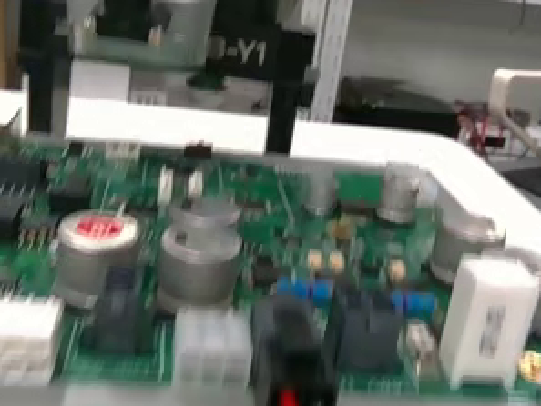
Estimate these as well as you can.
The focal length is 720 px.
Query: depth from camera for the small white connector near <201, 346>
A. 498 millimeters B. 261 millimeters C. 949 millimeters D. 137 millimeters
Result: D
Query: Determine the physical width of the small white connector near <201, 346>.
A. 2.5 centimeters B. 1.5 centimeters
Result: B
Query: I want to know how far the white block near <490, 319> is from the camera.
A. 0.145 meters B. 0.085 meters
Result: A
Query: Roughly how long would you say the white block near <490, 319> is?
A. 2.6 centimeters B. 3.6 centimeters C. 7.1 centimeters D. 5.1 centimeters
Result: A
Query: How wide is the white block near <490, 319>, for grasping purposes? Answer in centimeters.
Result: 1.6 centimeters
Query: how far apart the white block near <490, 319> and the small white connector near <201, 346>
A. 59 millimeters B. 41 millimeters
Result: A
